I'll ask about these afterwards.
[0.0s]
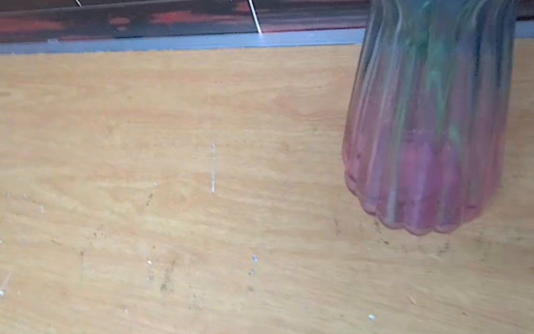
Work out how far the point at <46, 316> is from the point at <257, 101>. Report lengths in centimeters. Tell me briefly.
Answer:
Around 26.7 centimetres.
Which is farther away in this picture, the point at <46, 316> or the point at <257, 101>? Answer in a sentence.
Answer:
That's the point at <257, 101>.
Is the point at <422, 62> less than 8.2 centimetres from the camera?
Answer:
No
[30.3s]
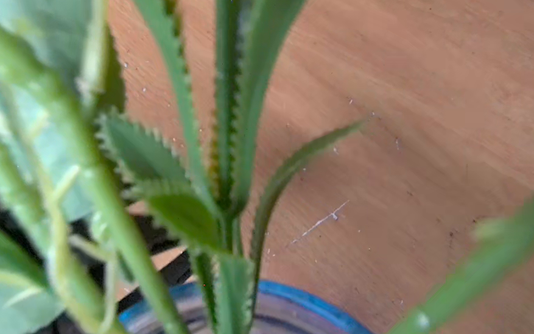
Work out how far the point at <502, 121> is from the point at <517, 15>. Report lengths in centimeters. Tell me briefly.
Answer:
Close to 11.1 centimetres.
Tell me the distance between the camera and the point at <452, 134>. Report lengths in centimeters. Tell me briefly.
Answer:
Around 35.8 centimetres.
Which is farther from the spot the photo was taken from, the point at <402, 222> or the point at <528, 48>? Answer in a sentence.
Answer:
The point at <528, 48> is the more distant one.
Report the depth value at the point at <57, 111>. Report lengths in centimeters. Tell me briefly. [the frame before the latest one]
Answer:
About 46.6 centimetres from the camera.
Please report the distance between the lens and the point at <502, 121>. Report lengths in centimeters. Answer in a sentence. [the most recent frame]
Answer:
It's 36.1 centimetres away.
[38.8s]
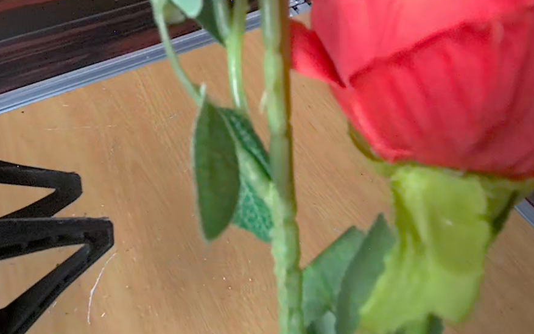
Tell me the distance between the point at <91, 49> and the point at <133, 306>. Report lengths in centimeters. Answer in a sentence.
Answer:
The distance is about 36.9 centimetres.
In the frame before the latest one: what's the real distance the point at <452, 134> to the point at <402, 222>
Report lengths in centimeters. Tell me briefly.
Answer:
~8.6 centimetres
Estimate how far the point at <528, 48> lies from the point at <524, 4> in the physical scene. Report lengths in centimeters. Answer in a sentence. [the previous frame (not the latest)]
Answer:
I get 4.8 centimetres.
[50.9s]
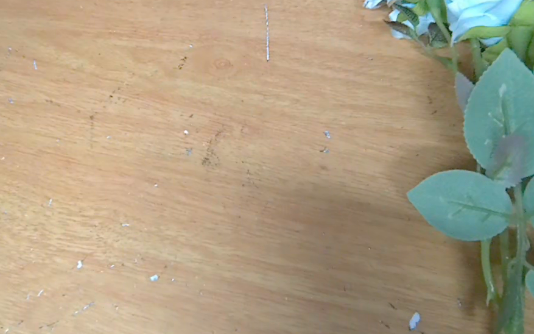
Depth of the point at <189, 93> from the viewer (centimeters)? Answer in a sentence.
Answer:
I'd estimate 28.7 centimetres.
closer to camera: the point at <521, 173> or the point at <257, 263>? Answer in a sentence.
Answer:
The point at <521, 173> is the nearer one.
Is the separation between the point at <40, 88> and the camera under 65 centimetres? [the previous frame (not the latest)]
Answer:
Yes
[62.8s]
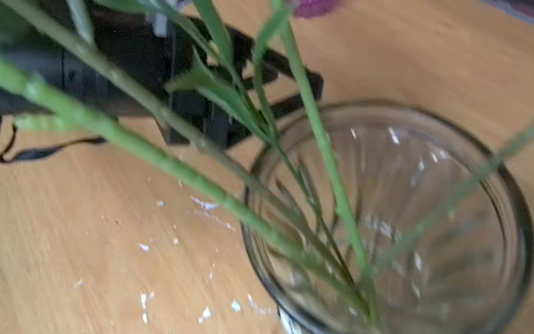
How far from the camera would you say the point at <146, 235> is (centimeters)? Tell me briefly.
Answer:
39.9 centimetres from the camera.
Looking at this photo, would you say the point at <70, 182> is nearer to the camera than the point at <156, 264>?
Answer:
No
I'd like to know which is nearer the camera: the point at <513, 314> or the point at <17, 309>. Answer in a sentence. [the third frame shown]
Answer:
The nearer one is the point at <17, 309>.
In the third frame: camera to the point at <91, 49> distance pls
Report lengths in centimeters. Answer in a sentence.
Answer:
It's 57.2 centimetres away.
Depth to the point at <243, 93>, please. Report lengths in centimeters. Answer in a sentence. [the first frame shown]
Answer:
The depth is 42.1 centimetres.
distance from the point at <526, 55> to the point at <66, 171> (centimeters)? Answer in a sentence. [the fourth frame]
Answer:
My estimate is 28.2 centimetres.
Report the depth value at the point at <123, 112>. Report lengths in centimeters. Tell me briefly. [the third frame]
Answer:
Around 50.1 centimetres.
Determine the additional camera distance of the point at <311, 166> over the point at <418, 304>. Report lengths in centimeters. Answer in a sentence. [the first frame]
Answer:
That's about 6.6 centimetres.
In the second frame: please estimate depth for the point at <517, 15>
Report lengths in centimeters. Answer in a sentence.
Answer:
Its depth is about 40.2 centimetres.
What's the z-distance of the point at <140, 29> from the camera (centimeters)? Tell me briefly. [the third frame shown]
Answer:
59.1 centimetres from the camera.
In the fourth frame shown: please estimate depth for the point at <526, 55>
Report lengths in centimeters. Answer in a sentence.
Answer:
The camera is 23.9 centimetres from the point at <526, 55>.
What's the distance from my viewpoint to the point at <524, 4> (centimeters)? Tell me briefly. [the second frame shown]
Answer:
40.7 centimetres.
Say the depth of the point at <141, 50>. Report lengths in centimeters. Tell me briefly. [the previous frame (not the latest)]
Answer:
Roughly 30.6 centimetres.
